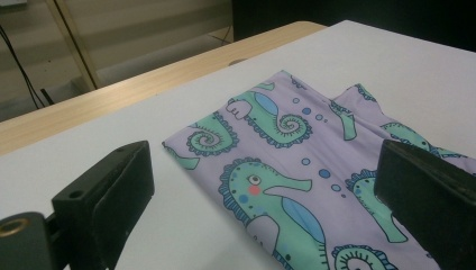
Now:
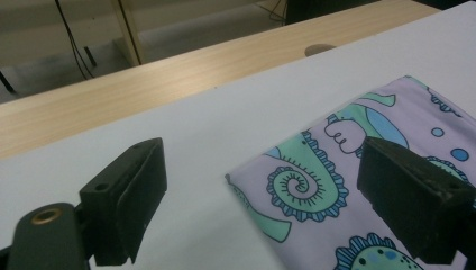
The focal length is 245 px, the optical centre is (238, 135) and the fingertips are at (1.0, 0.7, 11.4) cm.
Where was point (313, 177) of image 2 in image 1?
[217, 135]
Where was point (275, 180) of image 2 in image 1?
[192, 139]
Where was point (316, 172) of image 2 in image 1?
[219, 133]
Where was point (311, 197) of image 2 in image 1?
[214, 145]
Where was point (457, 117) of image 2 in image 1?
[304, 90]
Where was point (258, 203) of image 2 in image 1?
[181, 152]
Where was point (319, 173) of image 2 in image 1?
[222, 133]
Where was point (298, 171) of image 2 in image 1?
[207, 133]
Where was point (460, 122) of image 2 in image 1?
[306, 92]
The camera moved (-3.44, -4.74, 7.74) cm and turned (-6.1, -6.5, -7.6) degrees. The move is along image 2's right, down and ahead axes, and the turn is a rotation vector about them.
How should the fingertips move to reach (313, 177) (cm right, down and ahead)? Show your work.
Match in image 1: (217, 135)
Lens distortion: small
Without the rotation = (217, 135) rotated by (6.1, 6.5, 7.6) degrees = (247, 108)
Shift in y = 108 - 177 = -69 px
Pixels from centre = 108 - 135 = -27 px
Depth = (focal length * move down - pixels from centre * move ahead) / shift = (245 * (-4.74) - (-27) * 7.74) / (-69) = (-1161.3 - (-208.98)) / (-69) = -952.32 / (-69) = 13.8 cm
Right of the camera = (x - centre x) * depth / focal length = (313 - 238) * 13.8 / 245 = 4.2 cm
Down from the camera = (y - centre y) * depth / focal length = (177 - 135) * 13.8 / 245 = 2.4 cm
From the fingertips = (right, down, depth) - fingertips = (4.2, 2.4, 13.8) - (1.0, 0.7, 11.4) = (3.2, 1.7, 2.4) cm
Between the fingers? no
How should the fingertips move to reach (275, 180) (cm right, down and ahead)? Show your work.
Match in image 1: (192, 139)
Lens distortion: small
Without the rotation = (192, 139) rotated by (6.1, 6.5, 7.6) degrees = (222, 109)
Shift in y = 109 - 180 = -71 px
Pixels from centre = 109 - 135 = -26 px
Depth = (focal length * move down - pixels from centre * move ahead) / shift = (245 * (-4.74) - (-26) * 7.74) / (-71) = (-1161.3 - (-201.24)) / (-71) = -960.06 / (-71) = 13.5 cm
Right of the camera = (x - centre x) * depth / focal length = (275 - 238) * 13.5 / 245 = 2.0 cm
Down from the camera = (y - centre y) * depth / focal length = (180 - 135) * 13.5 / 245 = 2.5 cm
From the fingertips = (right, down, depth) - fingertips = (2.0, 2.5, 13.5) - (1.0, 0.7, 11.4) = (1.0, 1.8, 2.1) cm
Between the fingers? no
